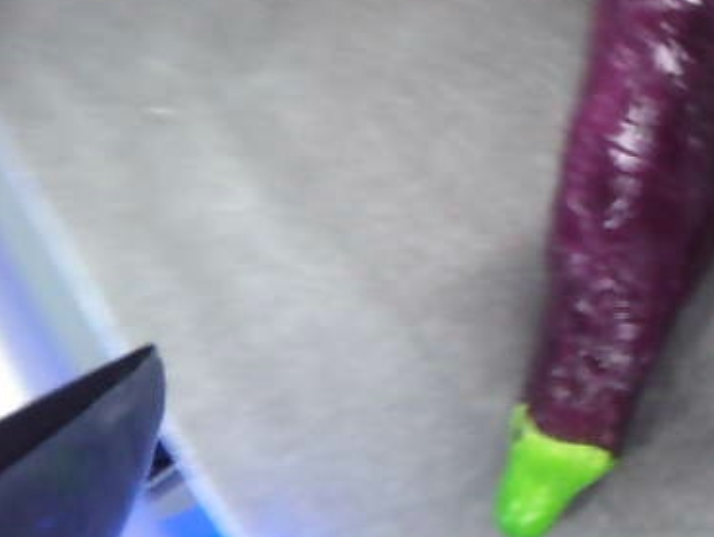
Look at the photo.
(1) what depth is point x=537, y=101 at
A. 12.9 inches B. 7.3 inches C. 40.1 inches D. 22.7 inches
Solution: B. 7.3 inches
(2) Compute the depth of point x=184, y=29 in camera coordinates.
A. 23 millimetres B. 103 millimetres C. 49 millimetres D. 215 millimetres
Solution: D. 215 millimetres
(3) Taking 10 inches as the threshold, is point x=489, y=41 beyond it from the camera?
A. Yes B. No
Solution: B. No
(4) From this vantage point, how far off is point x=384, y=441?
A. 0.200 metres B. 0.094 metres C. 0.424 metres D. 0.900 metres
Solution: A. 0.200 metres
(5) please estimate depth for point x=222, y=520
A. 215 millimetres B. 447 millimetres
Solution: A. 215 millimetres
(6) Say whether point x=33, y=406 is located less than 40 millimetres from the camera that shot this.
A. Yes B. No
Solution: B. No
